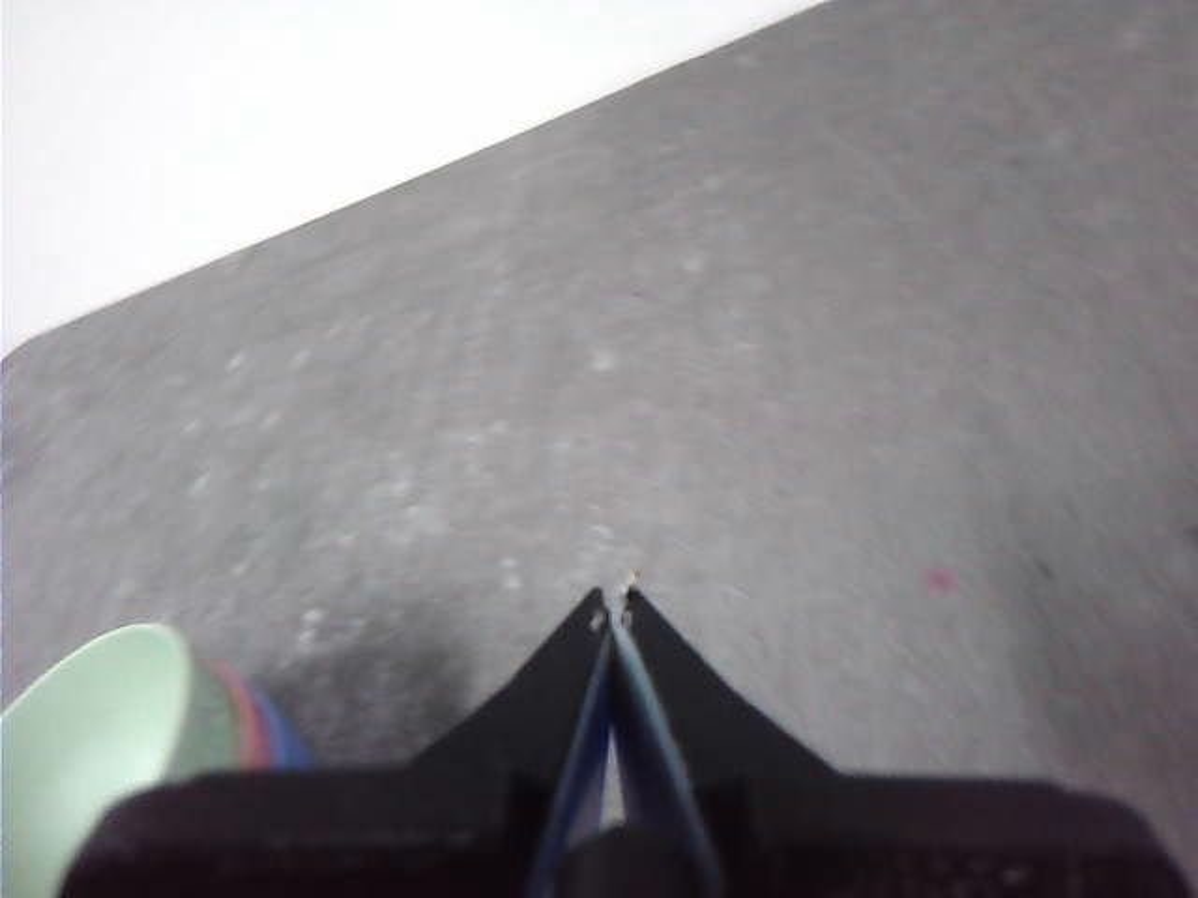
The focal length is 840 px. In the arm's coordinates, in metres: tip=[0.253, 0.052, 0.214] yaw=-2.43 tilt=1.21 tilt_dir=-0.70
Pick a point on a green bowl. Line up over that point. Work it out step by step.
Green bowl: at (85, 739)
Going straight down, the gripper lands: below the picture
Error right in the picture ≈ -0.285 m
Error up in the picture ≈ 0.089 m
Picture right, in the arm's axes = (cos(yaw), sin(yaw)) = (cos(-2.43), sin(-2.43)) = (-0.757, -0.653)
Picture up, in the arm's axes = (-sin(yaw), cos(yaw)) = (0.653, -0.757)
Move = error right · picture right + error up · picture up = -0.285 · (-0.757, -0.653) + 0.089 · (0.653, -0.757) = (0.274, 0.119) m
New position = tip + move = (0.253, 0.052) + (0.274, 0.119) = (0.527, 0.171) m
Distance to move = √(0.274² + 0.119²) = 0.299 m
Lined up to begin with (within 0.02 m)? 0.299 ≥ 0.02, so no
